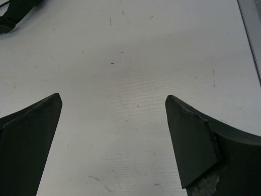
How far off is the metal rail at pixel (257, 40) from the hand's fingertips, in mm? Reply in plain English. The metal rail at pixel (257, 40) sits 237 mm from the gripper's fingertips.
